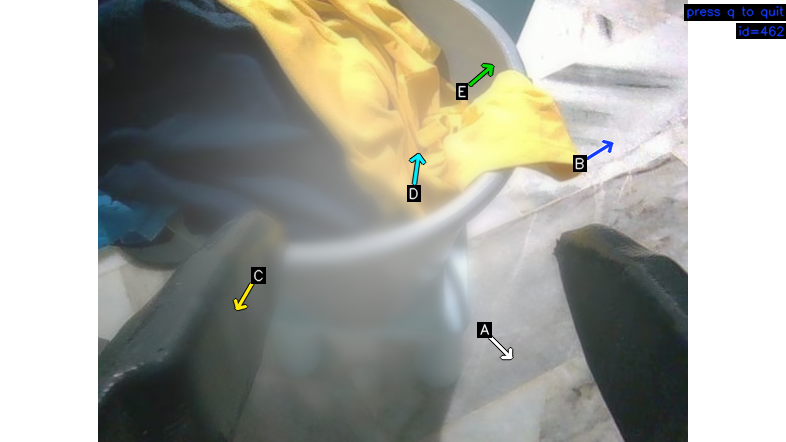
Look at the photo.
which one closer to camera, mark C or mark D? mark C
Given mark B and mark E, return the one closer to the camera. mark E
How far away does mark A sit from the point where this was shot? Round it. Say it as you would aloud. seventy-eight centimetres
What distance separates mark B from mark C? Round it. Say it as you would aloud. one hundred fourteen centimetres
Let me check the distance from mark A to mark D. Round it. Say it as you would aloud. fifty-five centimetres
